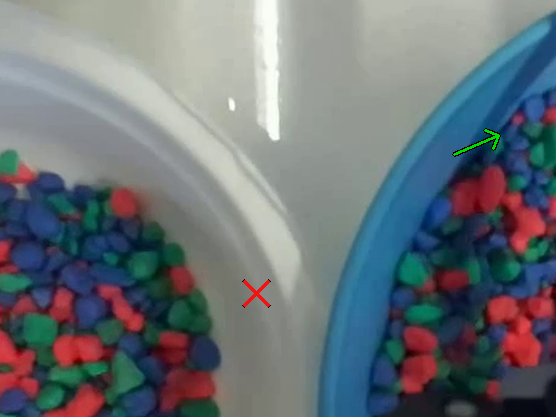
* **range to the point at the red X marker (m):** 0.18
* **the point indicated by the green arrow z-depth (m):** 0.18
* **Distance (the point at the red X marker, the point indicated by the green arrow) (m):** 0.06
